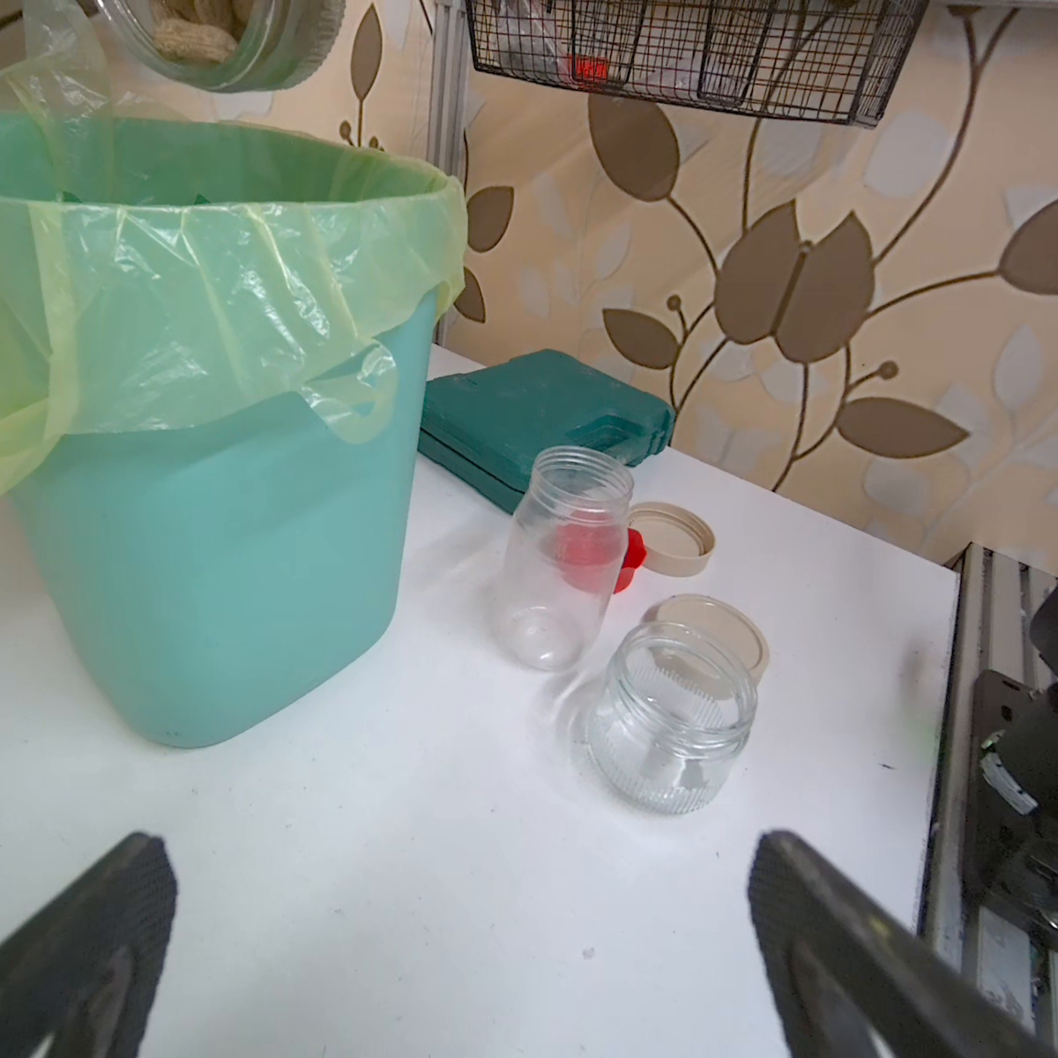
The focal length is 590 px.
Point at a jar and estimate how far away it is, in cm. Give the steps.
Location: (567, 541)
Endpoints: (535, 668), (590, 450)
Size in pixels = √((590 - 535)² + (668 - 450)²) = 225 px
Physical size ≈ 14.1 cm
Depth = focal length × physical size / size in pixels = 590 × 14.1 / 225 = 37.0 cm
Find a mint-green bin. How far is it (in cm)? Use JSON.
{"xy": [220, 538], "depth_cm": 24.9}
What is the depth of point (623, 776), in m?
0.327
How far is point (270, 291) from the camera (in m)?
0.194
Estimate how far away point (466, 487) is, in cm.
56.7
